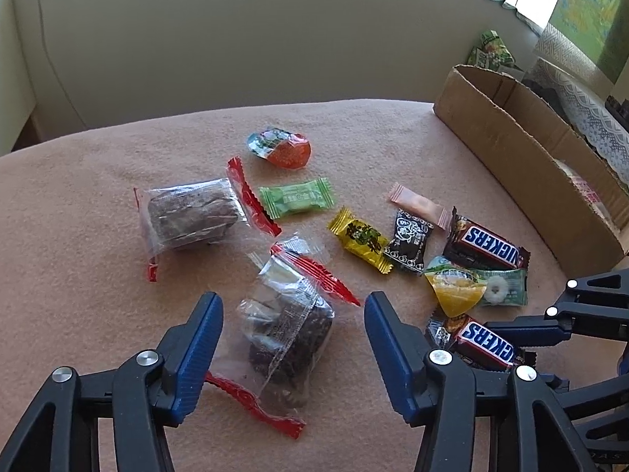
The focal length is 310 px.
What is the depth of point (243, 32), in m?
0.542
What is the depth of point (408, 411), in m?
0.065
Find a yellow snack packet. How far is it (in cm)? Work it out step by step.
Location: (356, 235)
Endpoints: (333, 218), (391, 262)
Apparent span = √((391 - 333)² + (262 - 218)²) = 73 px
Actual span ≈ 4.5 cm
Distance = focal length × actual span / apparent span = 310 × 4.5 / 73 = 19.1 cm
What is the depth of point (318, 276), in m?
0.150
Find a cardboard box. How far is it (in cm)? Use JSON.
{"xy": [517, 135], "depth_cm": 21.1}
